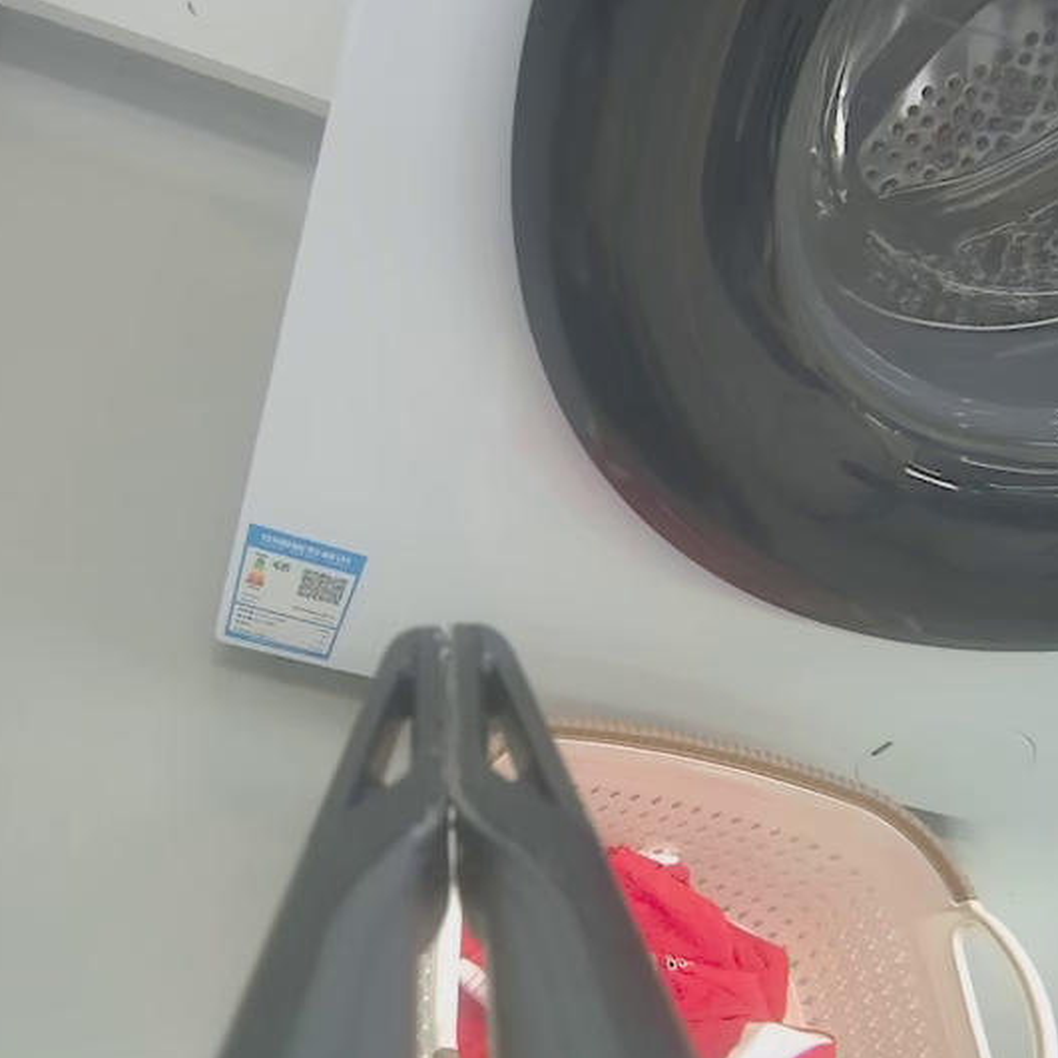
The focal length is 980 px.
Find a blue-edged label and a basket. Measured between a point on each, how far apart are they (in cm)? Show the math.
Blue-edged label: pixel (291, 576), depth: about 57.7 cm
Basket: pixel (831, 875), depth: about 58.7 cm
Offset across the image: about 36.8 cm
Depth offset = 58.7 - 57.7 = 1.0 cm
Total distance = sqrt(offset across the image^2 + depth offset^2) = sqrt(36.8^2 + 1.0^2) = 36.8 cm
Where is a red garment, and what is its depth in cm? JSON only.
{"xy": [726, 971], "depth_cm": 54.2}
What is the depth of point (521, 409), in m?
0.461
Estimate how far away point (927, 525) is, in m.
0.452
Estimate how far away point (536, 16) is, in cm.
31.3
